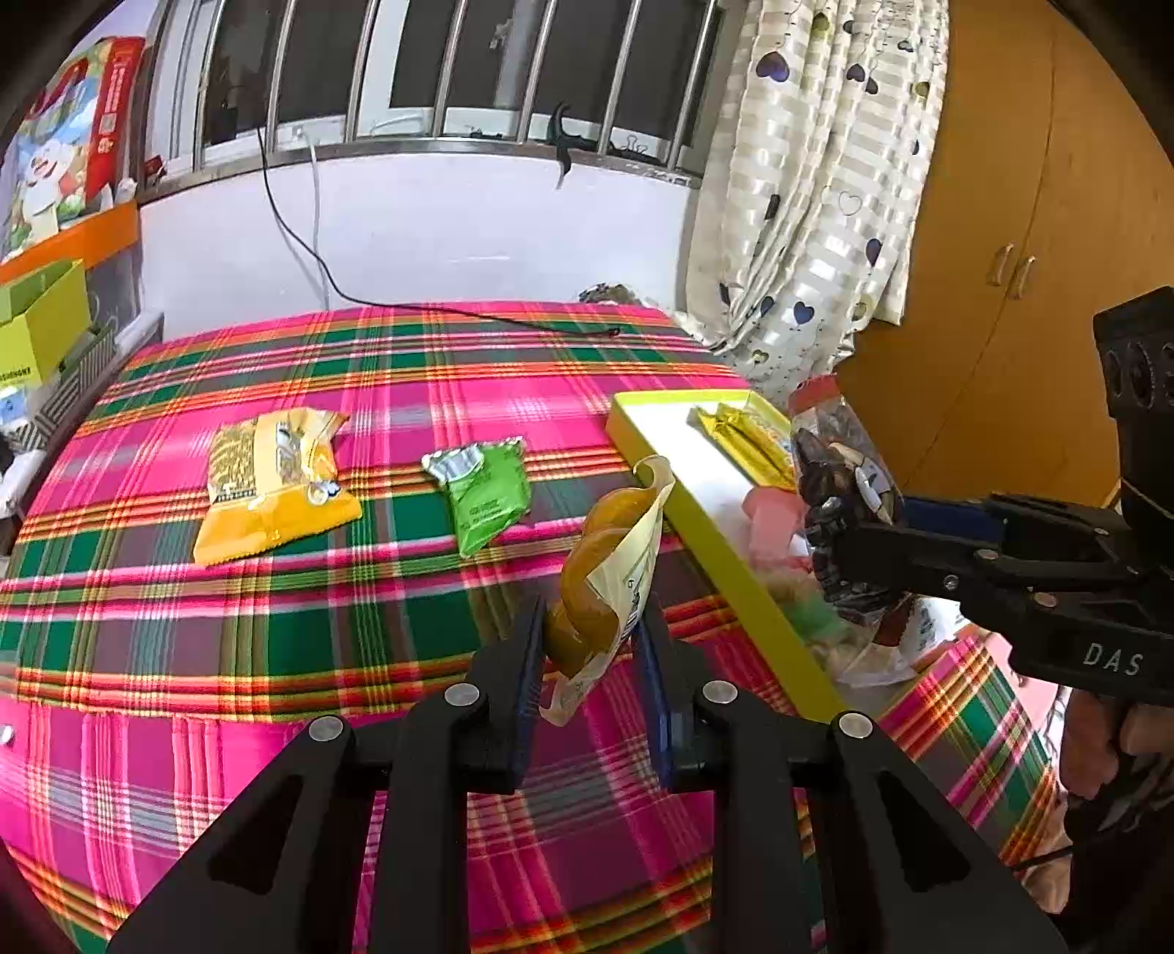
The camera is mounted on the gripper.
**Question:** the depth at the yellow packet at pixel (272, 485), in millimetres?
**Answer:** It's roughly 198 mm from the lens.

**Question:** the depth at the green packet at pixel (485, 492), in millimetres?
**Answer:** It's roughly 238 mm from the lens.

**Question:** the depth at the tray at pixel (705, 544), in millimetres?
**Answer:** It's roughly 257 mm from the lens.

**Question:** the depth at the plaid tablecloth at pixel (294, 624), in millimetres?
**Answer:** It's roughly 187 mm from the lens.

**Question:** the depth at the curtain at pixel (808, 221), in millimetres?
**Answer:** It's roughly 654 mm from the lens.

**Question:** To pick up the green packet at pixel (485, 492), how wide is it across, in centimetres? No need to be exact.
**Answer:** About 5 cm across.

